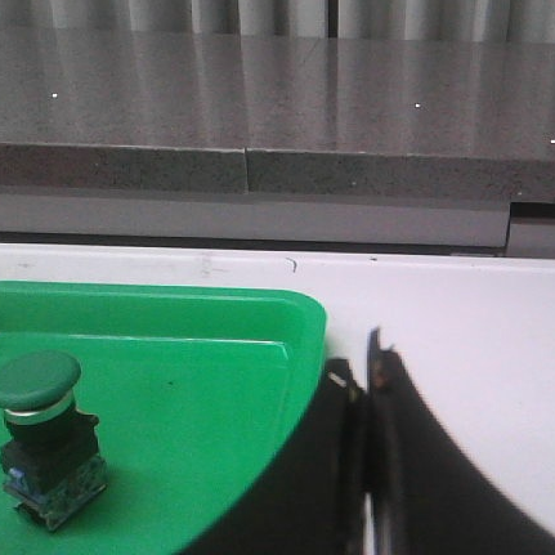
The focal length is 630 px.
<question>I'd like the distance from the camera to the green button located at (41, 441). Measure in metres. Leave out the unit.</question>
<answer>0.284</answer>
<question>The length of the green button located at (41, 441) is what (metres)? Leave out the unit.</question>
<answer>0.082</answer>
